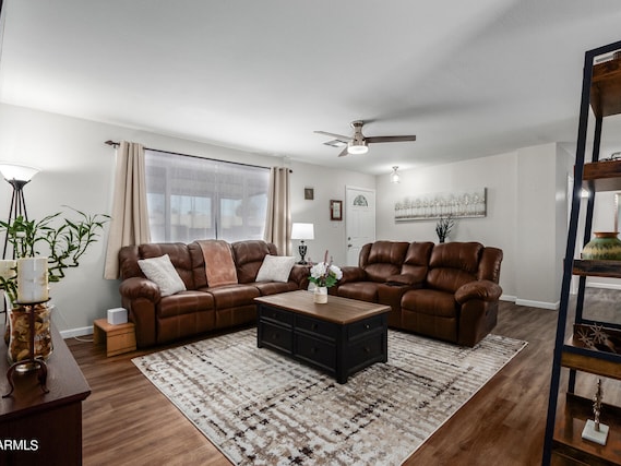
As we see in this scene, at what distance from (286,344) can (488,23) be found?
9.46 feet

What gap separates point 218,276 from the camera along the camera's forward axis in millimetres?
4322

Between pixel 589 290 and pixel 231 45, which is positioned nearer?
pixel 231 45

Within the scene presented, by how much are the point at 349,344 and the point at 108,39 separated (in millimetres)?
2839

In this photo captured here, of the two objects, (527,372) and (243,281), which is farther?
(243,281)

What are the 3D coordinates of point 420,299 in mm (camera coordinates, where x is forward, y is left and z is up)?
(3549, -1210, -731)

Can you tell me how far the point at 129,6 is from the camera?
192 cm

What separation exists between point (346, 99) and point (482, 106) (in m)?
1.49

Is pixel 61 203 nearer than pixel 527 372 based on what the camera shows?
No

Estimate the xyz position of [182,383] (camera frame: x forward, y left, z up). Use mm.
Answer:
(2541, 1003, -1183)

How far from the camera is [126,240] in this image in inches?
156

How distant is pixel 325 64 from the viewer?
8.52 feet

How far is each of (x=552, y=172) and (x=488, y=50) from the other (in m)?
3.37

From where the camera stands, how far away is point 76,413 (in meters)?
0.97

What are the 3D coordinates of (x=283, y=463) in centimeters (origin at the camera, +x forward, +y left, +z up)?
(167, 14, -119)

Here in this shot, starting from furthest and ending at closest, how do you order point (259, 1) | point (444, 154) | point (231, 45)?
1. point (444, 154)
2. point (231, 45)
3. point (259, 1)

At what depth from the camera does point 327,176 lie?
6527 mm

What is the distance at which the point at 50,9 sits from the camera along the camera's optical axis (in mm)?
1951

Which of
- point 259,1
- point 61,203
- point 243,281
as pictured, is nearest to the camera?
point 259,1

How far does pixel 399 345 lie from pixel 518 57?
108 inches

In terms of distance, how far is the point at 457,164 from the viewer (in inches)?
240

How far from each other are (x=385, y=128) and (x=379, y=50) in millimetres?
1824

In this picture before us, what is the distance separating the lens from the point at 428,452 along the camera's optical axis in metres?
1.75
